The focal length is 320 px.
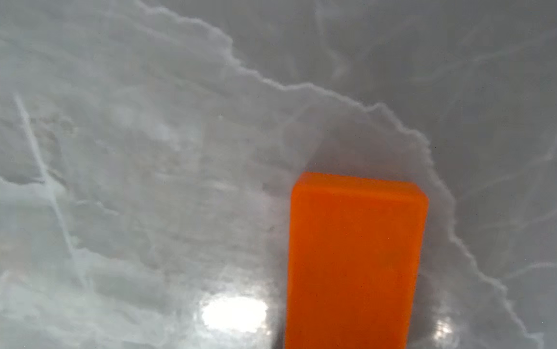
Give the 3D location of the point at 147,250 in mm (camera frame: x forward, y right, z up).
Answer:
(95, -36, -20)

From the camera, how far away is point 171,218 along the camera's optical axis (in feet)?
0.301

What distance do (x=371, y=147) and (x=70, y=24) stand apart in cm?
7.8

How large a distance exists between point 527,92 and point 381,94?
34mm

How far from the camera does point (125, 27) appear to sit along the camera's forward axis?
86 mm

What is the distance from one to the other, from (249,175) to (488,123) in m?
0.060

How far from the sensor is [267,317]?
9.2cm

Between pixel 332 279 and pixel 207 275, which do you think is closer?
pixel 332 279

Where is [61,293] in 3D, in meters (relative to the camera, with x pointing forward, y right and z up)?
(0.102, -0.063, -0.033)

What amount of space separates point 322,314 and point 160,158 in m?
0.055

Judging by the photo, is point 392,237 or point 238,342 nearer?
point 392,237

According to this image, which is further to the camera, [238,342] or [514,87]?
[238,342]

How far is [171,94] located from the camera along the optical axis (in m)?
0.086

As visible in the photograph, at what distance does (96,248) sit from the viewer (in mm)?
97

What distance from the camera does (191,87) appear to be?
0.279 feet

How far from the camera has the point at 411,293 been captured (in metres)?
0.070

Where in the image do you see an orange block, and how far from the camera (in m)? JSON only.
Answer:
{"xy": [351, 282], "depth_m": 0.071}

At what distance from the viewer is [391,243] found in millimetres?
68
